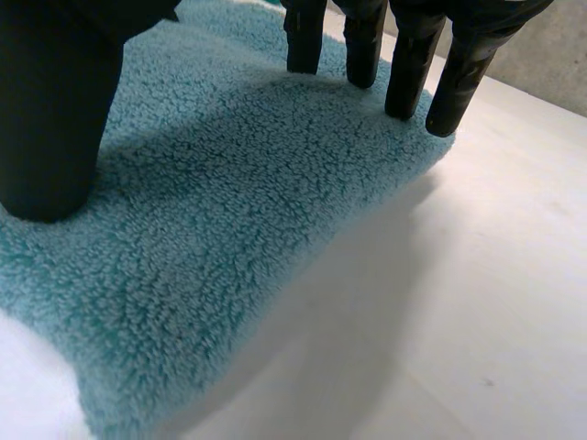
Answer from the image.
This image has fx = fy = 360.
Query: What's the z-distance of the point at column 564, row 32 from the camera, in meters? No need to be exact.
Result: From the viewpoint of this photo, the point at column 564, row 32 is 0.48 meters away.
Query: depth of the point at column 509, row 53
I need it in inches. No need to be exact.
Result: In camera coordinates, the point at column 509, row 53 has a depth of 21 inches.
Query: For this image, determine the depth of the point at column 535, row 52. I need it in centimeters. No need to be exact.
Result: In camera coordinates, the point at column 535, row 52 has a depth of 50 centimeters.
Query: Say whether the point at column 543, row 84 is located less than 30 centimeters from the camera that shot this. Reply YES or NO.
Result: NO.
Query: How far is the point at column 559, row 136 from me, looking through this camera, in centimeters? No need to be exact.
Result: The z-distance from the camera to the point at column 559, row 136 is 38 centimeters.
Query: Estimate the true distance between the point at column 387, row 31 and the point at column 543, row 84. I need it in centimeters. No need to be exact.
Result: Straight-line distance, the point at column 387, row 31 to the point at column 543, row 84: 27 centimeters.
